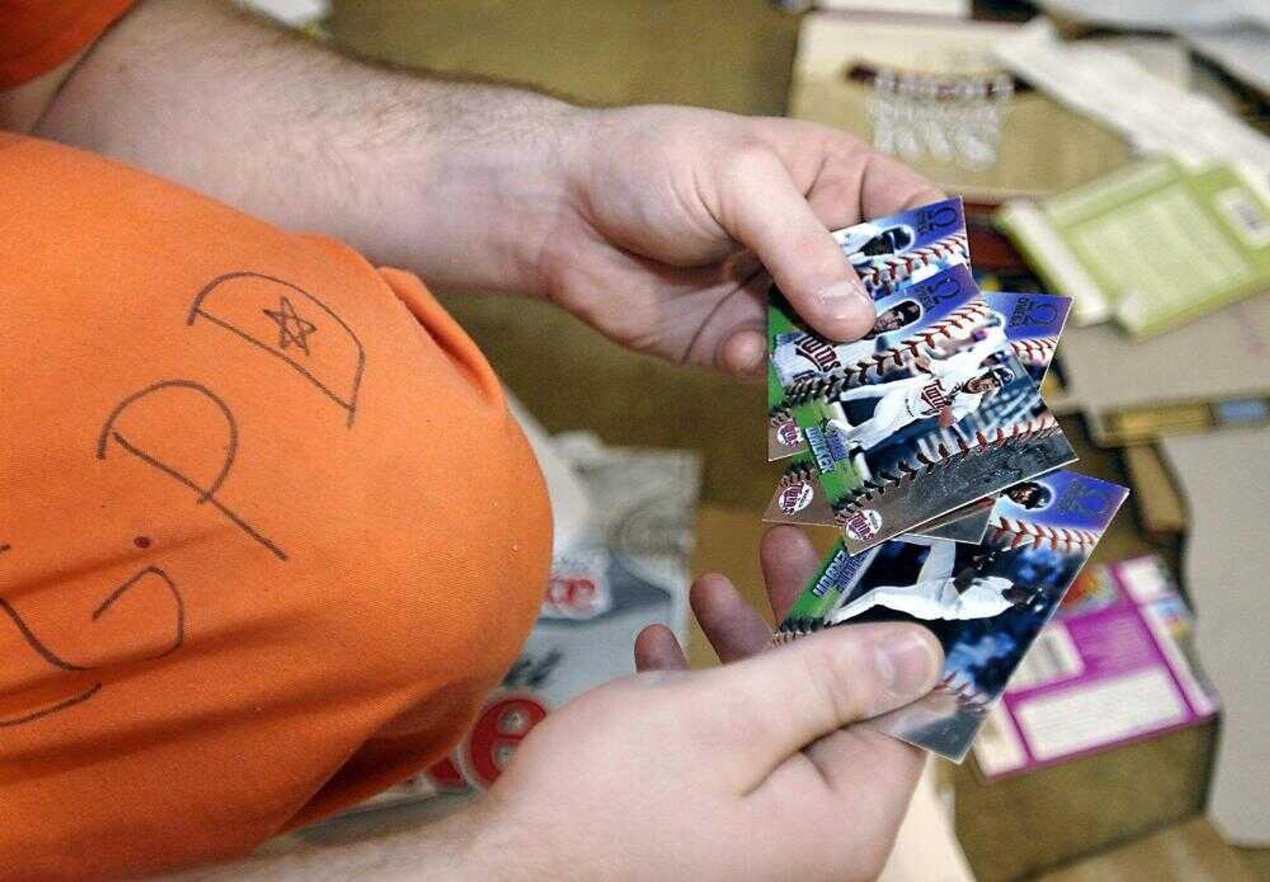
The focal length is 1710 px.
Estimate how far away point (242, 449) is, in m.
0.428
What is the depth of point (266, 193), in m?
0.573
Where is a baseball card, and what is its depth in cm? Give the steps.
Position in the image: (967, 597)
Opposite edges: (774, 643), (1127, 490)
Size in pixels = √((1127 - 774)² + (643 - 490)²) = 385 px
Physical size ≈ 10.3 cm
Depth = focal length · physical size / size in pixels = 1710 · 10.3 / 385 = 45.7 cm
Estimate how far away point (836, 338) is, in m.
0.506
